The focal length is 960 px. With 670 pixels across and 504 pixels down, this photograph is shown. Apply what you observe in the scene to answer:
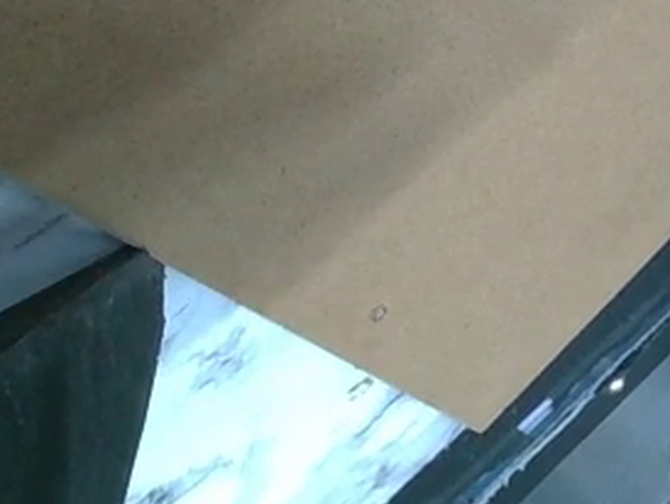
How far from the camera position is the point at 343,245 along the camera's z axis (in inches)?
7.42

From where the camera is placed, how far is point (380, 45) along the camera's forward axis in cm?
15.3

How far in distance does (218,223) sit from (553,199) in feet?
0.348

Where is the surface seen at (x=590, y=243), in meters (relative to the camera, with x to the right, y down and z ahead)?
(0.074, -0.002, 0.273)

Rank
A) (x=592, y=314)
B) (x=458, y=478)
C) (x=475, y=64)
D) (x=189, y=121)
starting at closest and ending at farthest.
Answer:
(x=189, y=121)
(x=475, y=64)
(x=592, y=314)
(x=458, y=478)

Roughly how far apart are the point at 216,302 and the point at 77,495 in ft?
0.198

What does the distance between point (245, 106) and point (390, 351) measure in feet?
0.341

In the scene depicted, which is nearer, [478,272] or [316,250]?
[316,250]

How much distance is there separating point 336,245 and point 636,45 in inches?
3.32

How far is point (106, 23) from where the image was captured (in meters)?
0.119

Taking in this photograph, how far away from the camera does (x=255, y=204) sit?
0.162 m

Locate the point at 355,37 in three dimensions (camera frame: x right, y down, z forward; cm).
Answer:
(0.3, -3.3, 14.9)

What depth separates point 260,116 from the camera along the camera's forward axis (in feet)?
0.485

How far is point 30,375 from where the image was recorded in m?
0.111

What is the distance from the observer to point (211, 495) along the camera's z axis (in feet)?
0.762

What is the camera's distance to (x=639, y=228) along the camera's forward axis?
0.293 metres

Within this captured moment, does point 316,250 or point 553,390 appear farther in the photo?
point 553,390

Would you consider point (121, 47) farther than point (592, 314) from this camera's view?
No

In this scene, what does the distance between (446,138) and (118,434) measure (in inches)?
3.26

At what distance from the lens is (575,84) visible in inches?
7.95

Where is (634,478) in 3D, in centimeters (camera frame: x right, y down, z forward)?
(18.6, 14.1, 59.3)

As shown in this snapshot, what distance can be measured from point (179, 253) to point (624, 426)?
370 millimetres

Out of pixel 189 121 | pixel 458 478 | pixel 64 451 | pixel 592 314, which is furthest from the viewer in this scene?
pixel 458 478
